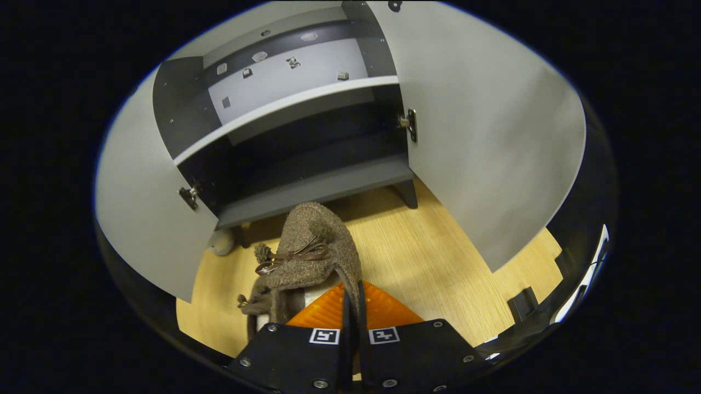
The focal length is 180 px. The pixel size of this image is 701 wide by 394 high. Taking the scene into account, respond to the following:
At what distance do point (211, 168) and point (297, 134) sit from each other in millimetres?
304

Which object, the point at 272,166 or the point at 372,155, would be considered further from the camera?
the point at 272,166

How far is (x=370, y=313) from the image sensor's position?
3.50 inches

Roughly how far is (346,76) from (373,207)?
0.461 metres

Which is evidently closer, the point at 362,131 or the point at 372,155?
the point at 372,155

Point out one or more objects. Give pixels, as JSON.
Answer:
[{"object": "brown shoe", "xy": [312, 251]}]

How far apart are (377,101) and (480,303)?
63.7cm

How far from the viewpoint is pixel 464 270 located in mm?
276

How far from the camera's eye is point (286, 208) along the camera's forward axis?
33.8cm

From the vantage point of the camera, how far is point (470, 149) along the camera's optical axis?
0.149 metres

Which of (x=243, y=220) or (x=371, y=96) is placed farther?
(x=371, y=96)

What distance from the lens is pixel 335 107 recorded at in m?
0.486

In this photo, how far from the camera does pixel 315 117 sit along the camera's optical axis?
49.7 cm

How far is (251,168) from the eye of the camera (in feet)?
1.790

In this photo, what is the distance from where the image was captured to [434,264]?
306mm

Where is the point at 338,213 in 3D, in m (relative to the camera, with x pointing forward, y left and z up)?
(0.475, 0.035, -0.037)

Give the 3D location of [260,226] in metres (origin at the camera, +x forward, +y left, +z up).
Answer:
(0.492, 0.286, -0.090)

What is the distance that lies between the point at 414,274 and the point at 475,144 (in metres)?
0.282
